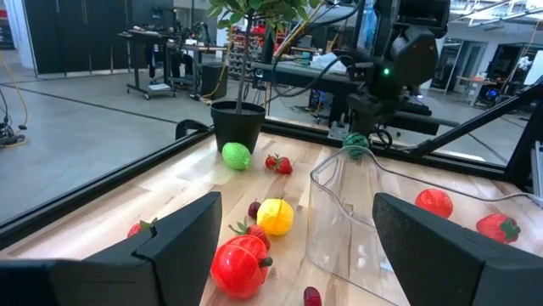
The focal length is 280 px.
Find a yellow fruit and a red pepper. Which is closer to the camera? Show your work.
Yellow fruit: at (275, 216), depth ≈ 36.1 cm
Red pepper: at (239, 265), depth ≈ 25.8 cm
Compare the depths: 25.8 < 36.1
Closer to the camera: red pepper
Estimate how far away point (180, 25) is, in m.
4.230
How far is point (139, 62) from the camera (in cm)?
462.2
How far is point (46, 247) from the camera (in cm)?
30.6
